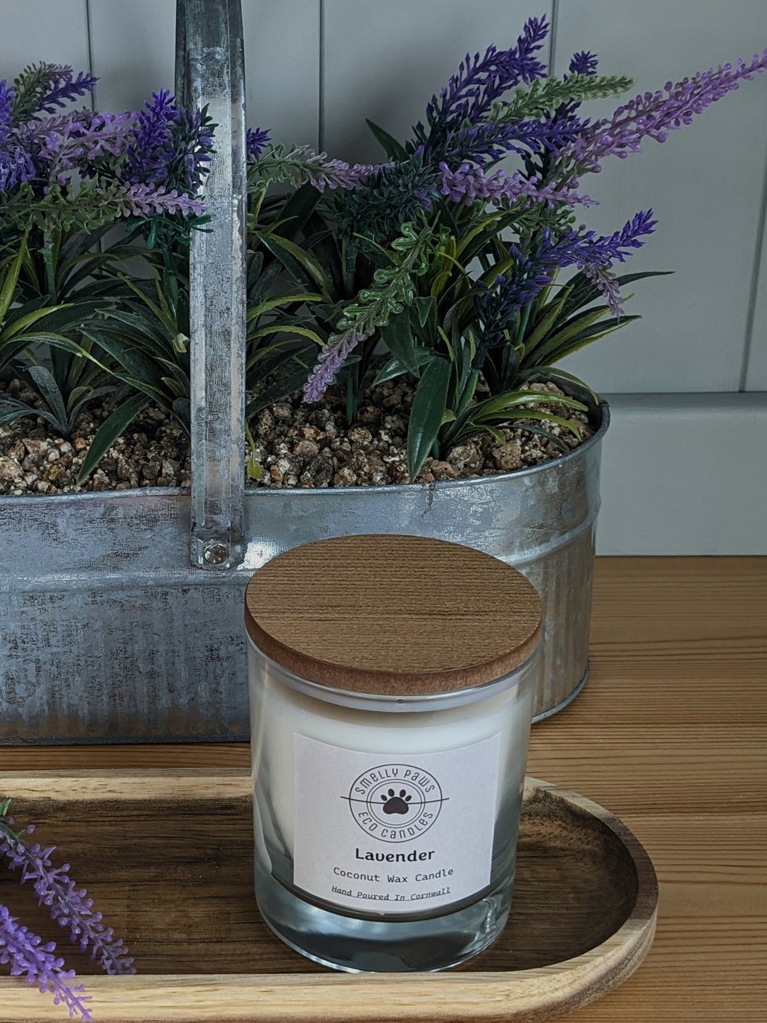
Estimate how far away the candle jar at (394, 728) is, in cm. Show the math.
Edges: (394, 536), (394, 973)
Actual size ≈ 14.2 cm
Size in pixels = 973 - 536 = 437 px
Focal length ≈ 1360 px
Depth = focal length × actual size / size in pixels = 1360 × 14.2 / 437 = 44.2 cm
